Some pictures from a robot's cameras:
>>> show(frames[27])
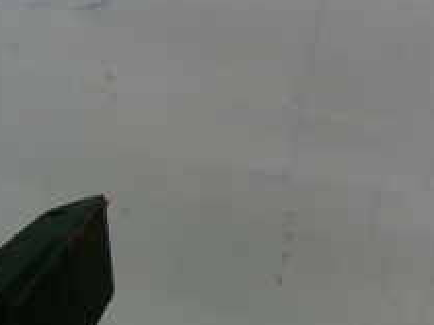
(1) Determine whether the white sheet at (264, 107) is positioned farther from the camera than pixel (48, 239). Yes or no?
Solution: yes
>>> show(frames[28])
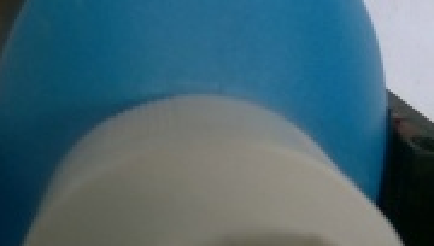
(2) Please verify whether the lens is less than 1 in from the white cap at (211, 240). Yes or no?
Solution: no
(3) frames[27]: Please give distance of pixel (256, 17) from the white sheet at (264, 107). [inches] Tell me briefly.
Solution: Around 1.5 in, point to point.
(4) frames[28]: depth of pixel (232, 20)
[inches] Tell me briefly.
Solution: I'd say 3.0 in.
